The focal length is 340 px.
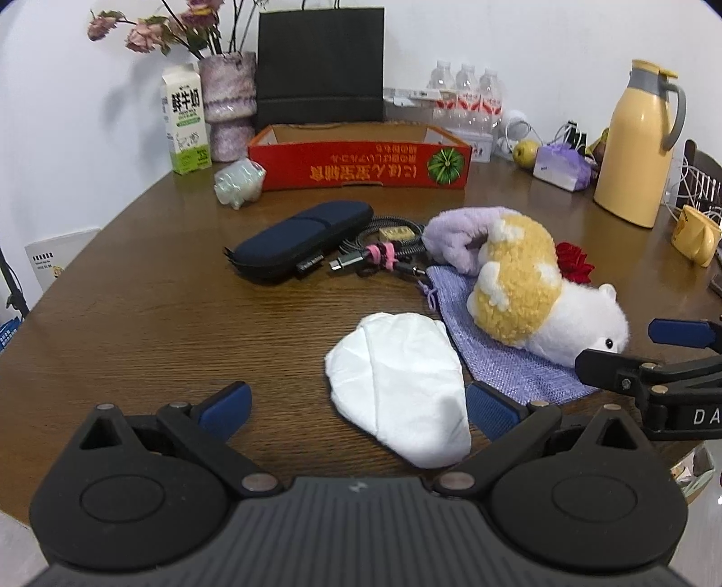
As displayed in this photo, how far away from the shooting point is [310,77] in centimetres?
55.2

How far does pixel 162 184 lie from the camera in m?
0.537

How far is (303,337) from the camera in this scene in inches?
8.87

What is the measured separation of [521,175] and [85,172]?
111.2 centimetres

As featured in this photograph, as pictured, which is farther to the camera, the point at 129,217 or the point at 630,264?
the point at 129,217

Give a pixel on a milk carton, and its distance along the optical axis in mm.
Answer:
[184, 121], 526 mm

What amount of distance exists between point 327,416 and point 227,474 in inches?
4.67

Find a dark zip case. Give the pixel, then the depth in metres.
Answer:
(303, 241), 0.265 metres

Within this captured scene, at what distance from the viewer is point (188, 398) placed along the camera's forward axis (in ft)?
0.591

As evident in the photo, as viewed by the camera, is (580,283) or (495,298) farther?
(580,283)

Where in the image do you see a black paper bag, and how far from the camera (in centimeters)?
(320, 67), 54.1 centimeters

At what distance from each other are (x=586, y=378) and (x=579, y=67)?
965 mm

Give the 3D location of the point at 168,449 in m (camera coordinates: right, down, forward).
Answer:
(-0.056, 0.044, 0.081)

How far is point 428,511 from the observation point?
0.051 metres

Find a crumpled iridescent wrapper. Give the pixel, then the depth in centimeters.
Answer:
(239, 181), 38.0 centimeters

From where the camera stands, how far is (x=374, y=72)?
548 mm

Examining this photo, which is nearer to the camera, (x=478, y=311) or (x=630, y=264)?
(x=478, y=311)

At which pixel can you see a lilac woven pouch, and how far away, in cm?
[510, 365], 19.8 cm

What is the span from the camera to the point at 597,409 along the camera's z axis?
17.0cm

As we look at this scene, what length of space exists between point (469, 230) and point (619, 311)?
0.440 feet

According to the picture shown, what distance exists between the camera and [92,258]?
322mm

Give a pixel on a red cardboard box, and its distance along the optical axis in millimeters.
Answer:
[361,157], 440 millimeters

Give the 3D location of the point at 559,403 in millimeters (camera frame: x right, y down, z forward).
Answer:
(123, 63, 173)
